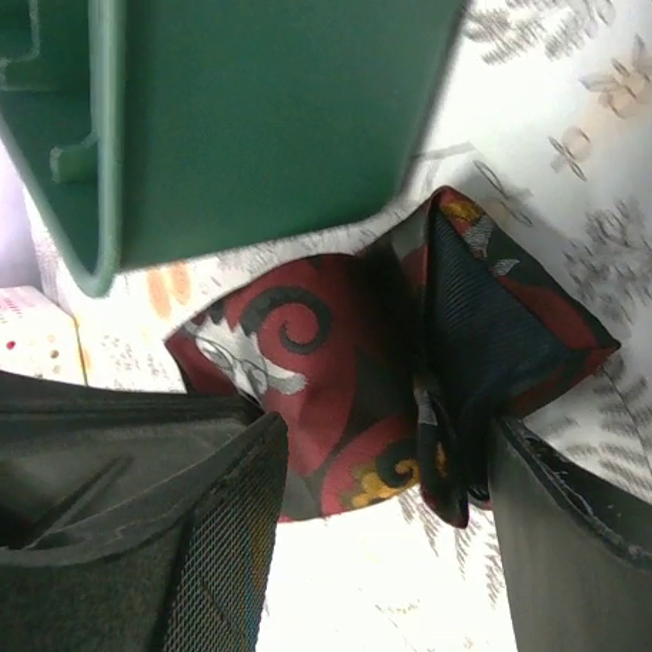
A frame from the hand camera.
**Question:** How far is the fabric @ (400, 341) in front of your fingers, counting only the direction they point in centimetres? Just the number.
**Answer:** 2.1

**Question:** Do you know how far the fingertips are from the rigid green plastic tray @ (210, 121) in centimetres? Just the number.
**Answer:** 7.7

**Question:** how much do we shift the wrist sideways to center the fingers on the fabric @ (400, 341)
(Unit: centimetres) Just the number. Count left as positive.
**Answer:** -0.3

